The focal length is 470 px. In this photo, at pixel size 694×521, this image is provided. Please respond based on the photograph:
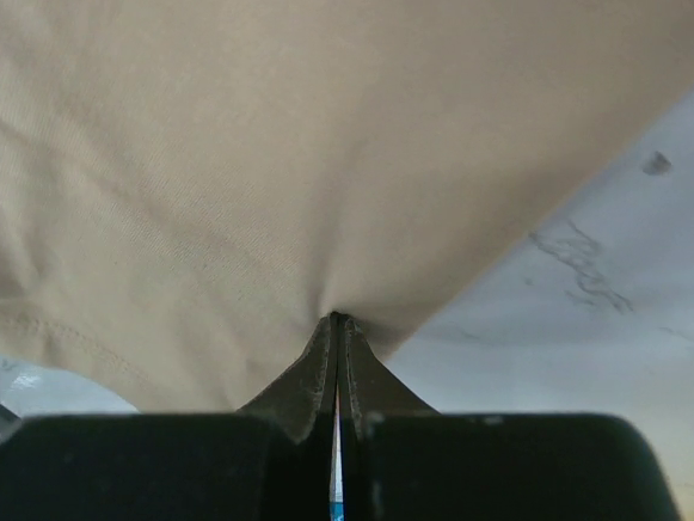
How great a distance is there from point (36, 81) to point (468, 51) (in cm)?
10.6

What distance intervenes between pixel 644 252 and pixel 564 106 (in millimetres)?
45

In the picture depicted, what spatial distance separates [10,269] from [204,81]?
0.114 metres

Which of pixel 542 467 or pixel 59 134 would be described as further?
pixel 59 134

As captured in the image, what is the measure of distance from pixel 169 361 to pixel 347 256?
0.102 metres

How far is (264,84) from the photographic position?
106 mm

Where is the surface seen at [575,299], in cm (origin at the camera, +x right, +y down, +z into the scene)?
(6.3, 1.1, 12.8)

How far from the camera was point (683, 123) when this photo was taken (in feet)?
0.305

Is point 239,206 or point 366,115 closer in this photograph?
point 366,115

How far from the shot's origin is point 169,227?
0.464 ft

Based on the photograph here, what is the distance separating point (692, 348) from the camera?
0.132 metres

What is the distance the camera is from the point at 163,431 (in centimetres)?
3.3

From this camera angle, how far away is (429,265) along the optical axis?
129 millimetres

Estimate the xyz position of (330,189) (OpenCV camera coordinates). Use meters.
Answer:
(-0.004, -0.018, 0.120)

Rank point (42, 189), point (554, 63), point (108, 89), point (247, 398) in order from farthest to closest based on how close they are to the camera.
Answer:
point (247, 398) > point (42, 189) > point (108, 89) > point (554, 63)

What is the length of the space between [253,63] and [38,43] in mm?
54

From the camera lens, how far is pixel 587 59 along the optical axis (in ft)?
0.291

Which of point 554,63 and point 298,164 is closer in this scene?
point 554,63

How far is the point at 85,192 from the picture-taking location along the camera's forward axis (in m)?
0.139

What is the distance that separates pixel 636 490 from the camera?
0.031 m

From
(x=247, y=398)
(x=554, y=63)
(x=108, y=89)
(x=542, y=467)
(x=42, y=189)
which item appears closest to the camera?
(x=542, y=467)

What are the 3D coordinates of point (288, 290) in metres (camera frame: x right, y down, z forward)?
(-0.018, 0.010, 0.147)

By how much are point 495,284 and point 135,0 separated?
4.36 inches
